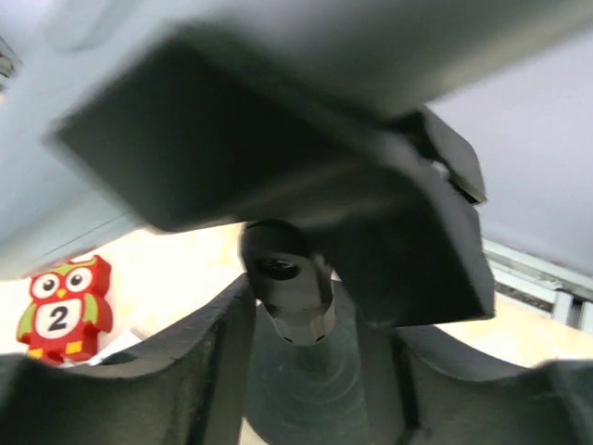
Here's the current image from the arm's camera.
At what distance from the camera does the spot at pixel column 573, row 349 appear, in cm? 24.3 cm
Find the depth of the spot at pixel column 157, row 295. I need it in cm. 29.0 cm
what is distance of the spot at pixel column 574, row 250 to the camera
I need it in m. 0.279 m
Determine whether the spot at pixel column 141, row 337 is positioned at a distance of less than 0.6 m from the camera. yep
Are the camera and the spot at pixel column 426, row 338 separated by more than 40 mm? yep
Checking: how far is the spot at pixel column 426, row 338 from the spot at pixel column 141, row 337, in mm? 239 mm
